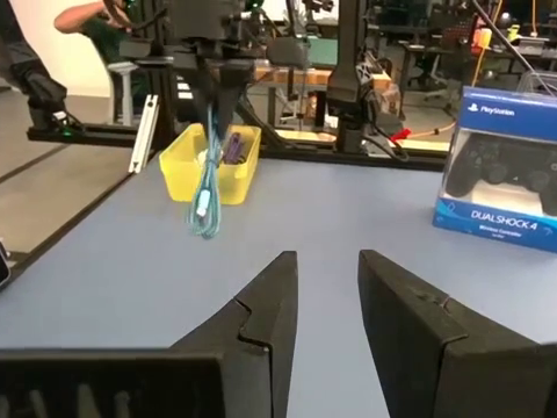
How much greater is the camera distance to the point at (272, 167) than to the point at (530, 302)? Report lengths in metres. Leave out the unit. Answer: 0.307
As seen in the photo, which lies farther from the camera: the point at (432, 120) or the point at (57, 172)? Answer: point at (432, 120)
Is the point at (132, 138) less than 0.5 metres from the camera? Answer: no
So how far away from us is the point at (294, 384) in this picture? Report lengths in metres. Leave out the unit. Answer: 0.298
What's the straight distance from the point at (272, 167) over to the point at (294, 384)? Report lengths in metres. Leave out the unit. Answer: 0.443
Distance from the point at (57, 172) to the point at (132, 138)? Report lengths in metres. Leave out the unit. Answer: 2.319
What's the distance to the point at (221, 125) from the camera position? Report lengths in metres. Leave out the unit. Answer: 0.403
Not the pixel distance, the real one: how far is the point at (432, 120) from the point at (221, 125)? Report lengths in metres. Leave out the unit. Answer: 3.568
